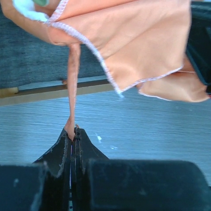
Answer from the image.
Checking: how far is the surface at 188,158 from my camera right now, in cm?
Roughly 44.0 centimetres.

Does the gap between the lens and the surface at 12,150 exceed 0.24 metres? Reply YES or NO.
YES

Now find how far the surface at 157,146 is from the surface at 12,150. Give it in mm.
The distance is about 282 millimetres.

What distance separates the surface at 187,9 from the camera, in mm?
Depth: 144 millimetres.

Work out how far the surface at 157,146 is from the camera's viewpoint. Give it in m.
That's 0.405 metres.

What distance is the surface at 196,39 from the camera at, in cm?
17.9 centimetres, roughly.

